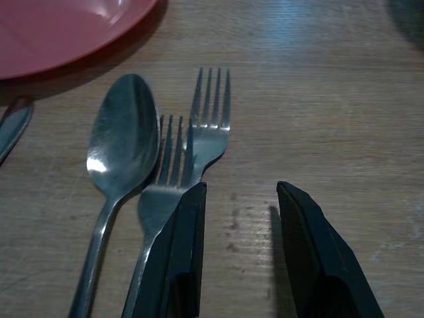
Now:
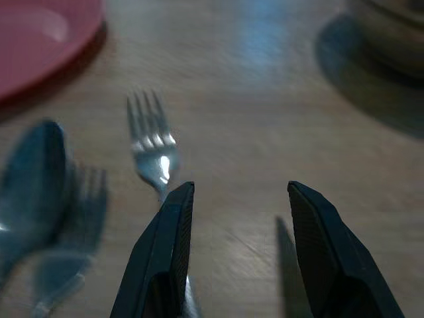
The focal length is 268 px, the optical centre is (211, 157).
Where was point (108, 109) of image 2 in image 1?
[183, 68]
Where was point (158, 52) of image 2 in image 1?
[223, 12]
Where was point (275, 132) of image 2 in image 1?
[351, 88]
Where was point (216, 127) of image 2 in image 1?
[290, 84]
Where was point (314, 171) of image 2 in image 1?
[395, 125]
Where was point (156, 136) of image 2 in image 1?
moved
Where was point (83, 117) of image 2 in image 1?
[160, 76]
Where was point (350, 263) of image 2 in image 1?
on the gripper
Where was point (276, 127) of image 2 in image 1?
[352, 84]
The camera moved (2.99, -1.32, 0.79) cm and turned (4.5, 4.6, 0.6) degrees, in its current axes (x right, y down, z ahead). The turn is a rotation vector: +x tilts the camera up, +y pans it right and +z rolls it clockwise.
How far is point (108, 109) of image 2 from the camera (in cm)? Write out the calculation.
In image 1: (183, 68)
Lens distortion: small
Without the rotation = (183, 68) rotated by (-4.5, -4.6, -0.6) degrees = (161, 90)
Disparity in x = 161 - 108 = 53 px
Pixels from centre = 161 - 211 = -50 px
Depth = (focal length * move right - pixels from centre * move ahead) / disparity = (268 * 2.99 - (-50) * 0.79) / 53 = (801.32 - (-39.5)) / 53 = 840.82 / 53 = 15.9 cm
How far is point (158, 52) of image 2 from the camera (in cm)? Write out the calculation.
In image 1: (223, 12)
Lens distortion: small
Without the rotation = (223, 12) rotated by (-4.5, -4.6, -0.6) degrees = (200, 38)
Disparity in x = 200 - 158 = 42 px
Pixels from centre = 200 - 211 = -11 px
Depth = (focal length * move right - pixels from centre * move ahead) / disparity = (268 * 2.99 - (-11) * 0.79) / 42 = (801.32 - (-8.69)) / 42 = 810.01 / 42 = 19.3 cm
